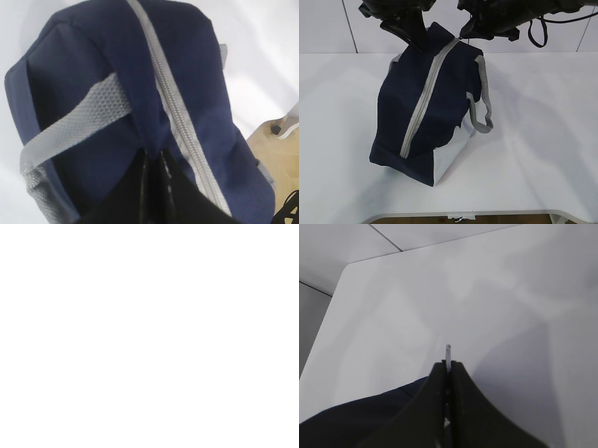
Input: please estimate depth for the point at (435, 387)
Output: approximately 9.0 cm
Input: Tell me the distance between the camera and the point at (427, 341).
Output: approximately 41.7 cm
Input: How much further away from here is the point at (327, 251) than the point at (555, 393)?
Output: approximately 38.0 cm
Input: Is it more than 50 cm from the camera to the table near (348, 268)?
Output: yep
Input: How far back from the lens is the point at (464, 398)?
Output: approximately 8.2 cm
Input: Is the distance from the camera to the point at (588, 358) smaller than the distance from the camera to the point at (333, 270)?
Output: yep
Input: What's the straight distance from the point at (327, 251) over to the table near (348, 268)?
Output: approximately 6.8 cm
